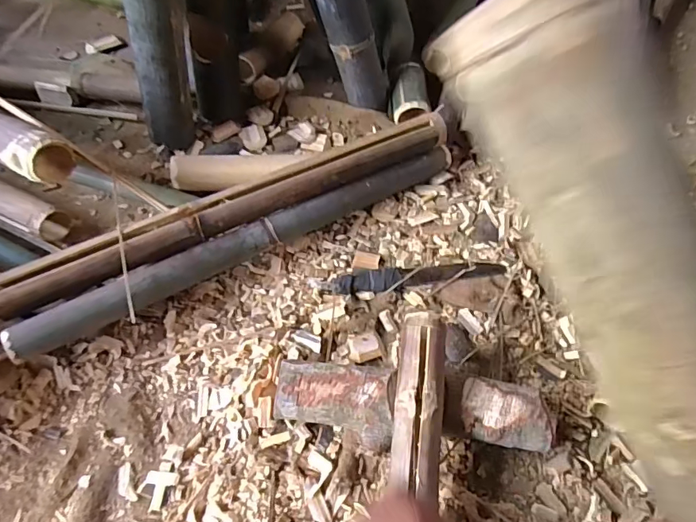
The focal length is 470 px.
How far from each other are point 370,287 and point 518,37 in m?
0.524

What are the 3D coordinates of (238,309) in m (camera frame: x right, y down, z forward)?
(-0.151, 0.068, 0.670)

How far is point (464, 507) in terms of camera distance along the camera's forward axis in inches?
20.88

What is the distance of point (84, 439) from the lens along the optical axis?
579 millimetres

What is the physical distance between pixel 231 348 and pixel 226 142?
0.377 metres

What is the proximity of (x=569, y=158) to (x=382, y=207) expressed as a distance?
60.4cm

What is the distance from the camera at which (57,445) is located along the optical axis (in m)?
0.579

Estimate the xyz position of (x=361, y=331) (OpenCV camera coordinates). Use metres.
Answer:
(0.020, 0.096, 0.644)

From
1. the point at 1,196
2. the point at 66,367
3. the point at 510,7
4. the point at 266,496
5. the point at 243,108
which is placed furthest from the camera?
the point at 243,108

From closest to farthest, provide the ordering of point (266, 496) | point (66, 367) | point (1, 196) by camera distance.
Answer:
point (266, 496) → point (66, 367) → point (1, 196)

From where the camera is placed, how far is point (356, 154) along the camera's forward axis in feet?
2.297

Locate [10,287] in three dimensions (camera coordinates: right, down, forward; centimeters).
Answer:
(-38.5, 3.1, 57.3)

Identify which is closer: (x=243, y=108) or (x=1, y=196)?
(x=1, y=196)

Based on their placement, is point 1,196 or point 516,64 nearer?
point 516,64

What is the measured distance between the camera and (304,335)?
0.640 m

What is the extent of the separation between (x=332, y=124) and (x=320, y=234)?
0.245m

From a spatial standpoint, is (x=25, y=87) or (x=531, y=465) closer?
(x=531, y=465)

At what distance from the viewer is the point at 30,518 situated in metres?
0.540

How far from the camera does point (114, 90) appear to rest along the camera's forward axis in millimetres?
861

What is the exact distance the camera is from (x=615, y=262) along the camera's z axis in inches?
6.61

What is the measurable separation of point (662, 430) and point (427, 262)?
0.528 m

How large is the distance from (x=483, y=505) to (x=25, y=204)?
710 mm

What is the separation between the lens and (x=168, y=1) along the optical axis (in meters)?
0.674
